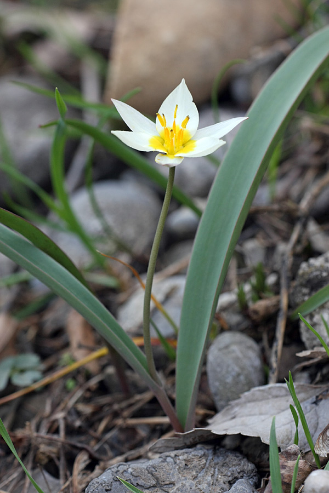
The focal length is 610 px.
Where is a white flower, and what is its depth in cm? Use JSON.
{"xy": [172, 129], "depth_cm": 16.2}
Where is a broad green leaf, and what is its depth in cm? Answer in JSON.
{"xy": [131, 159], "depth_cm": 22.6}
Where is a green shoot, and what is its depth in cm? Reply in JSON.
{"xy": [302, 417], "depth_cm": 16.1}
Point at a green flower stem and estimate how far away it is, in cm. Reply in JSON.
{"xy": [151, 275], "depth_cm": 16.3}
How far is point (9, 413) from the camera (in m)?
0.232
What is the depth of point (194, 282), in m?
0.184
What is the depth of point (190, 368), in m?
0.184
